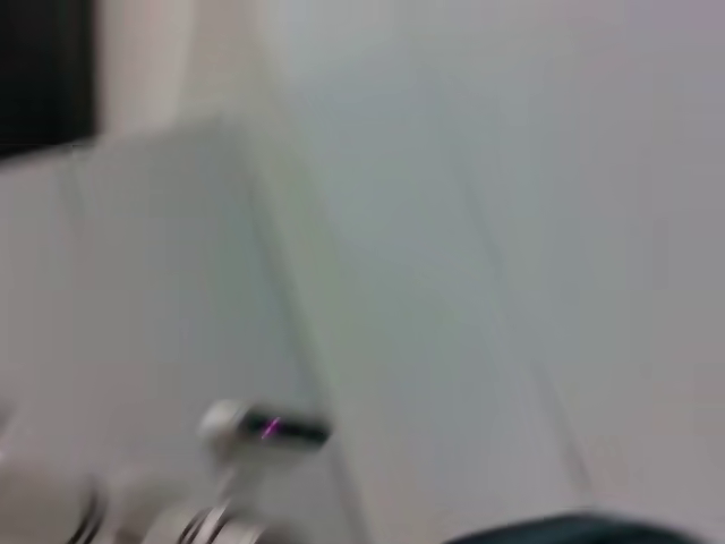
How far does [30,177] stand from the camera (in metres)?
0.871

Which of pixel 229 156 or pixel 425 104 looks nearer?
pixel 425 104

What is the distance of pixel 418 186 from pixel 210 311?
340 millimetres

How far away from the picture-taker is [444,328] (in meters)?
0.638

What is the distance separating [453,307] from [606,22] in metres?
0.271

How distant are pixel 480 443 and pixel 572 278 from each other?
0.187 metres

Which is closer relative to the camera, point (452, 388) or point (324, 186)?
point (452, 388)

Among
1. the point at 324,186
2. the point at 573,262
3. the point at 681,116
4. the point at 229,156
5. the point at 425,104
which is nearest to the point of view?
the point at 681,116

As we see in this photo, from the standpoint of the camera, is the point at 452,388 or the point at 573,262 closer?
the point at 573,262

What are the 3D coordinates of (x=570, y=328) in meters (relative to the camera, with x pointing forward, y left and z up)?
(0.518, -0.150, -0.040)

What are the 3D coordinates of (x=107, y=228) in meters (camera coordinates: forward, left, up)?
(0.861, 0.328, 0.058)

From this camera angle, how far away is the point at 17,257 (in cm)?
81.7

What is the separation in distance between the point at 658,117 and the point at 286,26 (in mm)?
477

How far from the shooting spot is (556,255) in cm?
51.9

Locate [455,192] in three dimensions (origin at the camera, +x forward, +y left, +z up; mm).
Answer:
(601, -75, 73)

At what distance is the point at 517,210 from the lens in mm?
545

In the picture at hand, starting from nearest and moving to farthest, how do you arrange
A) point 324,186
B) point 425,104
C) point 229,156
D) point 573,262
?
point 573,262 < point 425,104 < point 324,186 < point 229,156

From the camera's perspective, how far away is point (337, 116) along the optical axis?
728 mm

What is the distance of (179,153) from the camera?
0.928 m

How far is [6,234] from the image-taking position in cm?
82.7

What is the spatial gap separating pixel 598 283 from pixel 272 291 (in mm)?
471

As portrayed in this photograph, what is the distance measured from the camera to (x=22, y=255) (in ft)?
2.691

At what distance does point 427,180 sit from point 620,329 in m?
0.230
